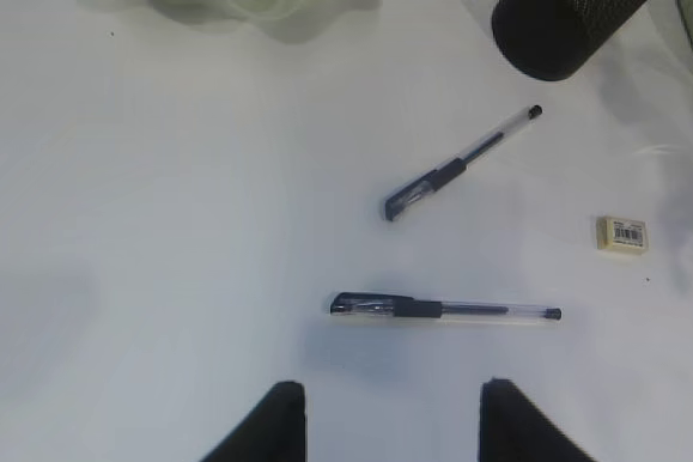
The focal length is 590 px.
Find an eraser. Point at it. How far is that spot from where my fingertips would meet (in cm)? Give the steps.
Where the fingertips would meet: at (395, 422), depth: about 12.0 cm
Eraser: at (621, 232), depth: about 40.5 cm
Forward = object depth - fingertip depth = 40.5 - 12.0 = 28.5 cm
Right of the fingertips: about 16.1 cm
Down from the fingertips: about -5.6 cm
Straight-line distance = sqrt(forward^2 + right^2 + down^2) = sqrt(28.5^2 + 16.1^2 + (-5.6)^2) = 33.2 cm
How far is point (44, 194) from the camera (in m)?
0.31
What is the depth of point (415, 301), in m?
0.35
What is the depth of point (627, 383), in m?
0.39
